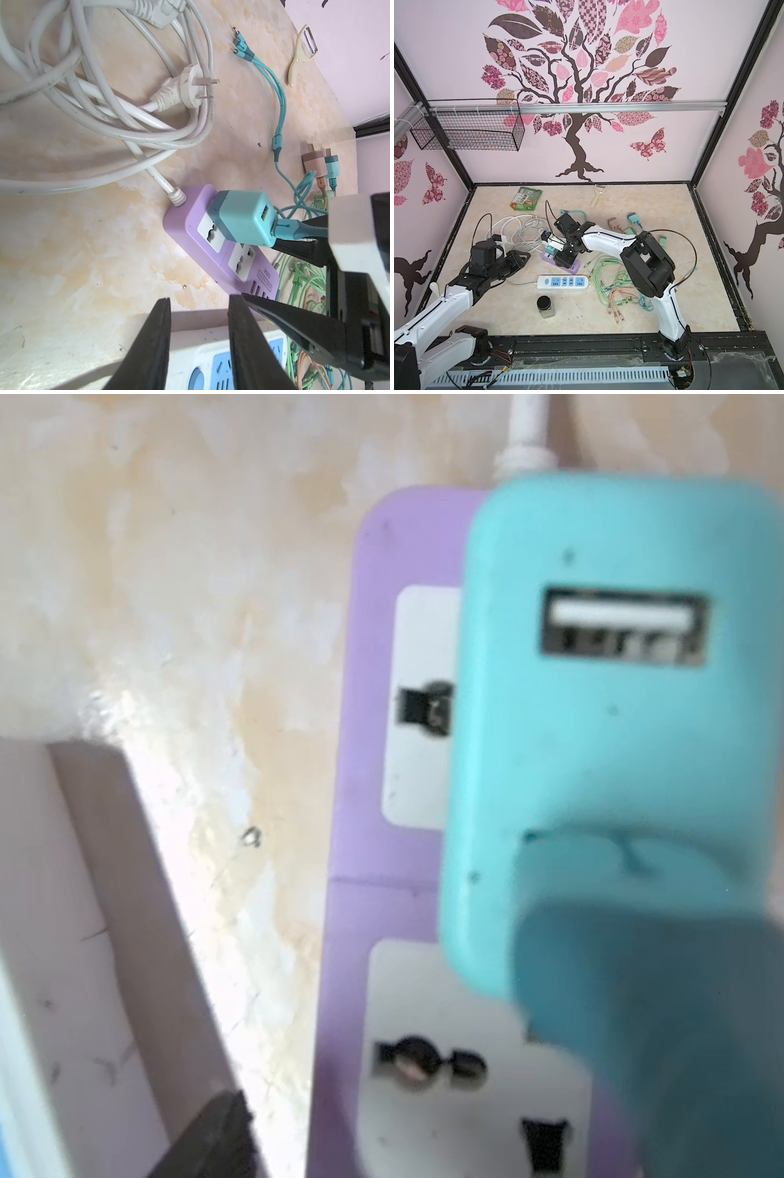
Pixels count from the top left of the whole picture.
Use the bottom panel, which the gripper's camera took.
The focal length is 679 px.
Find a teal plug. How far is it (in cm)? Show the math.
Pixel: (625, 707)
Opposite edges: (452, 727), (782, 753)
Span in the image = √((782 − 452)² + (753 − 727)²) = 331 px
True span ≈ 2.5 cm
Depth = focal length × true span ÷ span in the image = 679 × 2.5 ÷ 331 = 5.1 cm
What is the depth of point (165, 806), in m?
0.137
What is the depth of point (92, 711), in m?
0.139
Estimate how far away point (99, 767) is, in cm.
13.9
